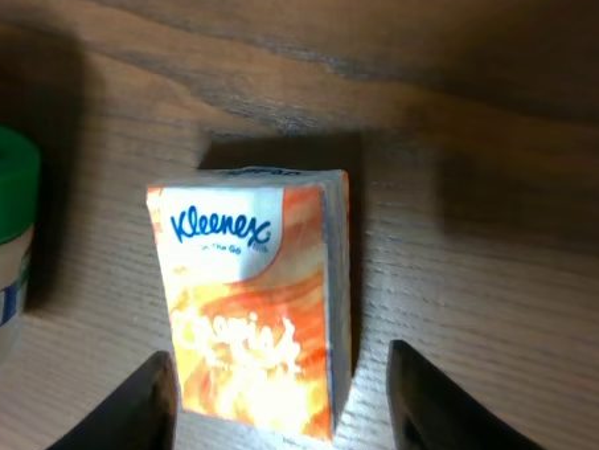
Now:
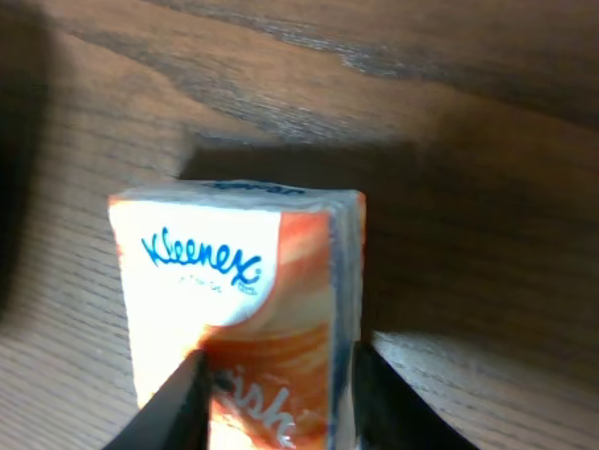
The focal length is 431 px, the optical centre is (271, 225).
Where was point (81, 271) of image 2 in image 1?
[117, 252]
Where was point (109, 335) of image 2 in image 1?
[144, 304]
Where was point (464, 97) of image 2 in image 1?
[421, 92]
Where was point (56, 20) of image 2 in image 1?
[87, 43]
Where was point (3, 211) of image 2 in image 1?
[46, 205]
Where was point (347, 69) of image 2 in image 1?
[329, 74]
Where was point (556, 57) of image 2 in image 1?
[487, 59]
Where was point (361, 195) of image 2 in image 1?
[345, 172]
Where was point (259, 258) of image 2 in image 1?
[269, 223]
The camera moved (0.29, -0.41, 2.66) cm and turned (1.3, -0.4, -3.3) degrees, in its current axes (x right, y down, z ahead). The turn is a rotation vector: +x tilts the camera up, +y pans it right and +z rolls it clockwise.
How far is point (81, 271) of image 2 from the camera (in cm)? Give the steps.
In image 1: (117, 252)
Lens distortion: small
Corrected for the turn = (117, 252) rotated by (-1.3, 0.4, 3.3) degrees = (119, 253)
Parallax in x = 119 - 81 = 38 px
Pixels from centre = 119 - 271 = -152 px
Depth = (focal length × move right - pixels from centre × move ahead) / parallax = (431 × 0.29 - (-152) × 2.66) / 38 = (124.99 - (-404.32)) / 38 = 529.31 / 38 = 13.9 cm
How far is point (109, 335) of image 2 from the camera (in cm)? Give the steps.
In image 1: (144, 304)
Lens distortion: small
Corrected for the turn = (144, 304) rotated by (-1.3, 0.4, 3.3) degrees = (142, 307)
Parallax in x = 142 - 109 = 33 px
Pixels from centre = 142 - 271 = -129 px
Depth = (focal length × move right - pixels from centre × move ahead) / parallax = (431 × 0.29 - (-129) × 2.66) / 33 = (124.99 - (-343.14)) / 33 = 468.13 / 33 = 14.2 cm
